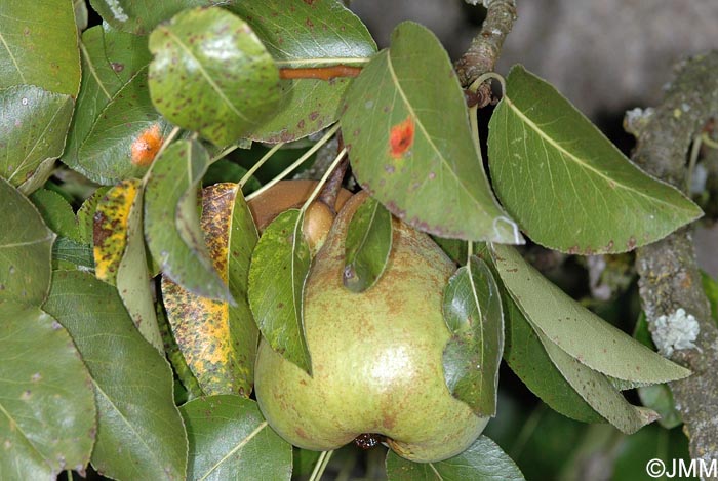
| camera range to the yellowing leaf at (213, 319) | 44.8 centimeters. |
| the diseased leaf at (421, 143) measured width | 3.7 centimeters. |
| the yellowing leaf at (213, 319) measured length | 7.0 centimeters. |
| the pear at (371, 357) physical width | 7.5 centimeters. |
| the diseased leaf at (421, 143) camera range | 39.7 centimeters. |
